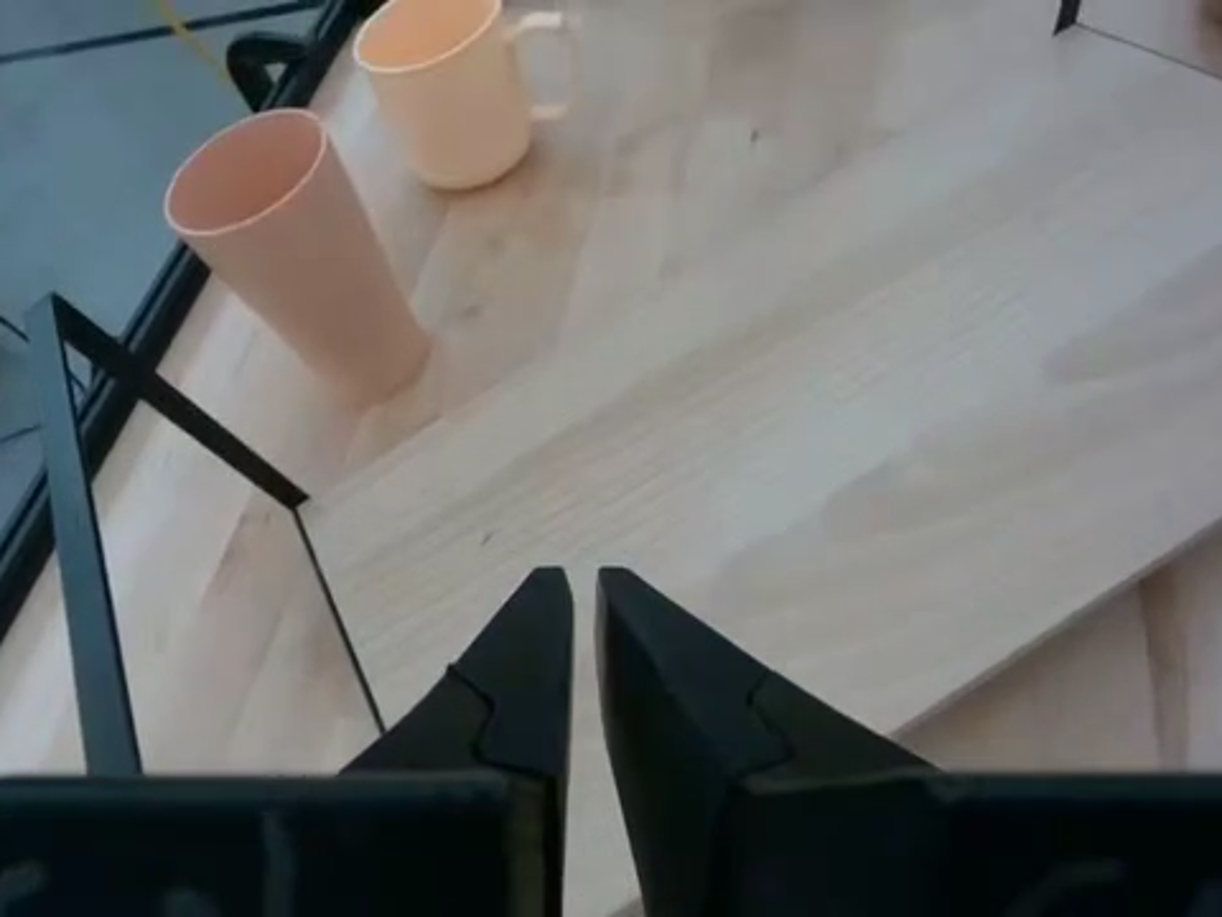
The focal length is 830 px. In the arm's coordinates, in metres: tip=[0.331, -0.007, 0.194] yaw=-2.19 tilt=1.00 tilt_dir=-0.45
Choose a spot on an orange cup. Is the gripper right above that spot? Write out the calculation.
Orange cup: at (357, 332)
Going straight down, the gripper lands at: (693, 849)
Gap right in the picture ≈ -0.125 m
Gap up in the picture ≈ 0.230 m
Picture right, in the arm's axes = (cos(yaw), sin(yaw)) = (cos(-2.19), sin(-2.19)) = (-0.580, -0.814)
Picture up, in the arm's axes = (-sin(yaw), cos(yaw)) = (0.814, -0.580)
Move = gap right × picture right + gap up × picture up = -0.125 × (-0.580, -0.814) + 0.230 × (0.814, -0.580) = (0.260, -0.032) m
Goal = tip + move = (0.331, -0.007) + (0.260, -0.032) = (0.591, -0.039) m
Length of the move = √(0.260² + (-0.032)²) = 0.262 m
Lined up (within 0.02 m)? 0.262 ≥ 0.02, so no
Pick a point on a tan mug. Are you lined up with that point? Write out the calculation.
Tan mug: at (459, 72)
Going straight down, the gripper lands at: (693, 849)
Gap right in the picture ≈ -0.068 m
Gap up in the picture ≈ 0.371 m
Picture right, in the arm's axes = (cos(yaw), sin(yaw)) = (cos(-2.19), sin(-2.19)) = (-0.580, -0.814)
Picture up, in the arm's axes = (-sin(yaw), cos(yaw)) = (0.814, -0.580)
Move = gap right × picture right + gap up × picture up = -0.068 × (-0.580, -0.814) + 0.371 × (0.814, -0.580) = (0.341, -0.160) m
Goal = tip + move = (0.331, -0.007) + (0.341, -0.160) = (0.672, -0.167) m
Length of the move = √(0.341² + (-0.160)²) = 0.377 m
Lined up (within 0.02 m)? 0.377 ≥ 0.02, so no
